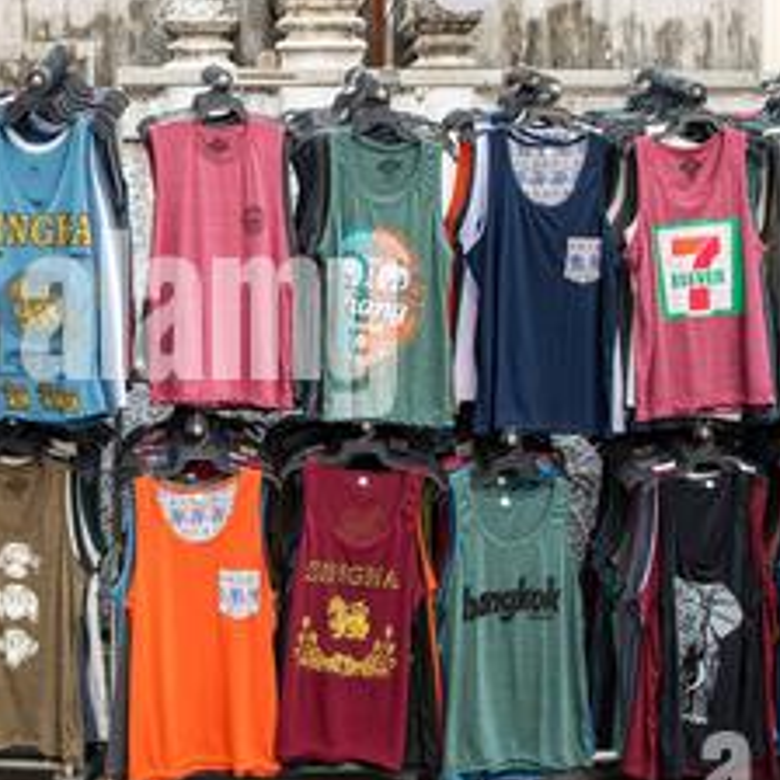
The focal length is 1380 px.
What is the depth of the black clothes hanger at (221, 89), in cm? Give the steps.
Edges: (217, 63), (217, 123)
Actual size: about 22.4 cm
Size in the image = 123 - 63 = 60 px
Depth = focal length * actual size / size in the image = 1380 * 22.4 / 60 = 515.2 cm
